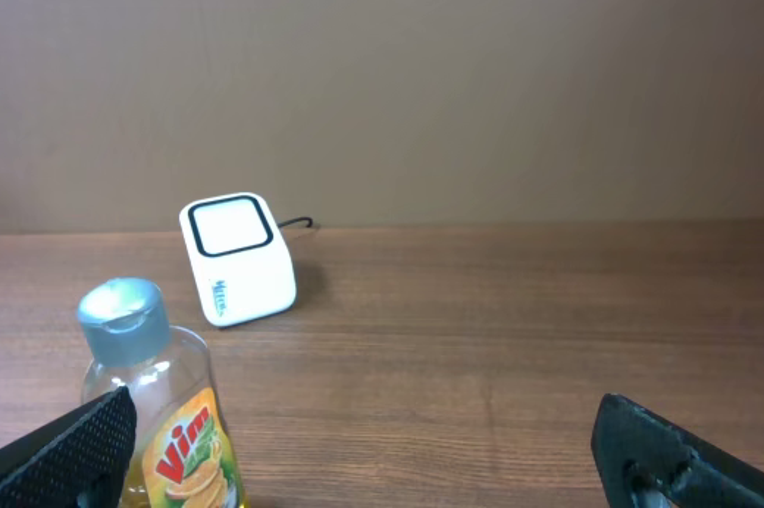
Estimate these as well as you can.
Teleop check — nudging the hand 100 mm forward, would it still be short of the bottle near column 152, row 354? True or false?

false

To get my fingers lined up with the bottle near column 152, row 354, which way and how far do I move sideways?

8.5 cm to the left

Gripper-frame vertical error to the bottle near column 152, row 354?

4.9 cm down

